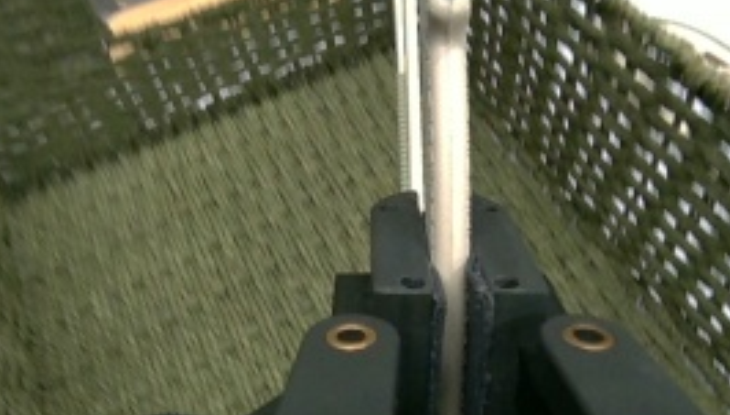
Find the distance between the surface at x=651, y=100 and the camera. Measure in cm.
~21.0 cm.

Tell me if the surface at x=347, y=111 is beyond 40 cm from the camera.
No.

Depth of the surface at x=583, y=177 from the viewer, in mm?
~269 mm.

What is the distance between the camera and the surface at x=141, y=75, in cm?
~30.3 cm.

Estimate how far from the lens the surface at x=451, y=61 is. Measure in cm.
~7.8 cm.

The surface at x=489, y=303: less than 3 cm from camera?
No.

